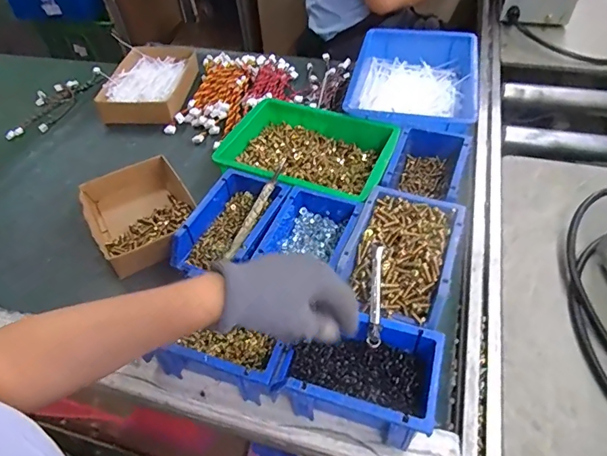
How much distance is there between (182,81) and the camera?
85.3 cm

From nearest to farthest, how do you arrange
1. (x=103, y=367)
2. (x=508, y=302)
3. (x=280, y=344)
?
(x=103, y=367) < (x=280, y=344) < (x=508, y=302)

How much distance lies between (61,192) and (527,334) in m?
0.718

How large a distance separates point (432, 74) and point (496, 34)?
32.4 centimetres

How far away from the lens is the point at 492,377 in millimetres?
499

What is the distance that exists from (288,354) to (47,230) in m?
0.443

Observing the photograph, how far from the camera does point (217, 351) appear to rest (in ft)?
1.545

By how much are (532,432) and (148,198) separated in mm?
591

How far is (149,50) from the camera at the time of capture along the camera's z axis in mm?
964

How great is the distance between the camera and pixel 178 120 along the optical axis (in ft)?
2.653

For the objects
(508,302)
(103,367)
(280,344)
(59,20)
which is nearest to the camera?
(103,367)

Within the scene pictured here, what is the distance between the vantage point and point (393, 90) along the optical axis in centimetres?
80.5

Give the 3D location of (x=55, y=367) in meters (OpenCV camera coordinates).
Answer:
(-0.183, 0.103, 0.319)

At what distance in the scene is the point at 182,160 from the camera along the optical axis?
75.4cm

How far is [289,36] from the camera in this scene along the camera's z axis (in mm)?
1666

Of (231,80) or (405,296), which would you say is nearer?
(405,296)

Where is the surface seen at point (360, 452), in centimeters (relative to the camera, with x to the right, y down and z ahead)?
(5.7, 22.2, 42.8)

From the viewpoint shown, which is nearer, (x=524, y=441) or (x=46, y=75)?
(x=524, y=441)

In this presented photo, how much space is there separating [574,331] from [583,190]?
26.6 centimetres

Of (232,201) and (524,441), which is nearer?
(524,441)

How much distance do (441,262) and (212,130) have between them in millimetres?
491

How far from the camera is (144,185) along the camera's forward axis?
0.695 meters

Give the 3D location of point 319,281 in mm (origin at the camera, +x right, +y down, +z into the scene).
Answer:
(13, 45, 359)
